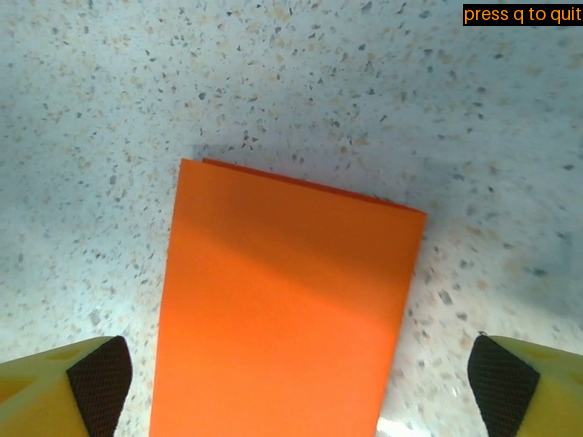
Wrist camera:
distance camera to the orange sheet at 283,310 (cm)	13.1
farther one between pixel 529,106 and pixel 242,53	pixel 242,53
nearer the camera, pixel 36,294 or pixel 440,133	pixel 440,133
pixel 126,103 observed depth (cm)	16.5
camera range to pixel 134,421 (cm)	17.7
